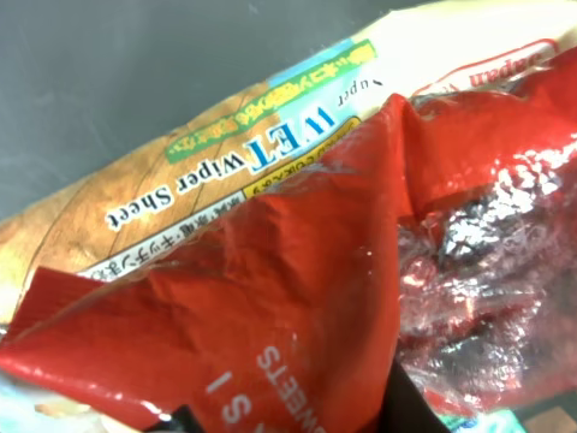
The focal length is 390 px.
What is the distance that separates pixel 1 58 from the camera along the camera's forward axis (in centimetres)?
11.7

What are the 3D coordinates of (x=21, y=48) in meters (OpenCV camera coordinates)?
(-0.075, -0.047, 0.117)

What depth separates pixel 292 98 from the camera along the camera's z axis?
4.46 inches

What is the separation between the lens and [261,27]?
0.413 ft

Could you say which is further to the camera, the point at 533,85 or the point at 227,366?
the point at 533,85

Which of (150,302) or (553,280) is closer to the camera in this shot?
(150,302)

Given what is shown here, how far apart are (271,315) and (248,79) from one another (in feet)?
0.28

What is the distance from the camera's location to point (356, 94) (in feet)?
0.38

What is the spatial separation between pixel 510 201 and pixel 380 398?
0.249 ft

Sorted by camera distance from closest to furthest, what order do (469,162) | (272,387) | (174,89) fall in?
(272,387)
(469,162)
(174,89)

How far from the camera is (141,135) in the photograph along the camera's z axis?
0.428ft

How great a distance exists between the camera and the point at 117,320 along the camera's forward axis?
0.08m

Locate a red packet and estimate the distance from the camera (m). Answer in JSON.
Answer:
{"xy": [467, 229], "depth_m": 0.109}

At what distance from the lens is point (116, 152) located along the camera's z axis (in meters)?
0.13

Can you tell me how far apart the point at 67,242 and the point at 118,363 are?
0.05 m

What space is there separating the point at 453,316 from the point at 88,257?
10.4 cm

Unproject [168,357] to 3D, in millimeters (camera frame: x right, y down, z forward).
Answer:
(-21, 25, 70)

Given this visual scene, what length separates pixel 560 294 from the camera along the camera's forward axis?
119mm
